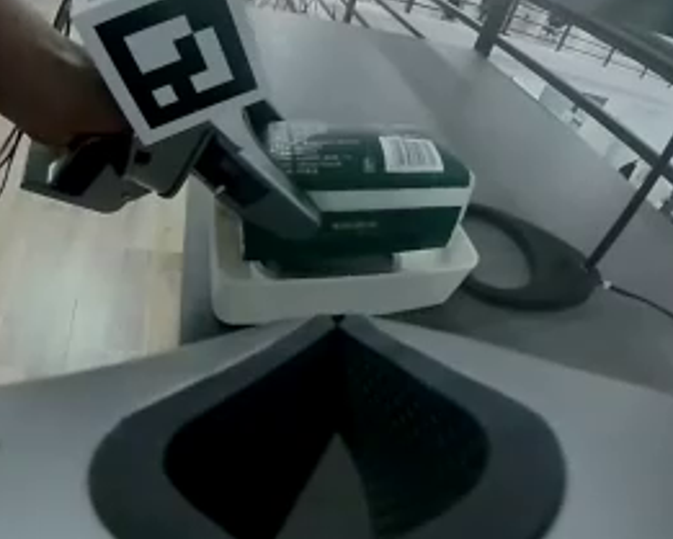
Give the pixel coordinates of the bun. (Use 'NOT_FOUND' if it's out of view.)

NOT_FOUND

At which pixel can you see the packet, and how far away, in cm? (Use 'NOT_FOUND' if it's out of view.)

<351, 168>, 25 cm

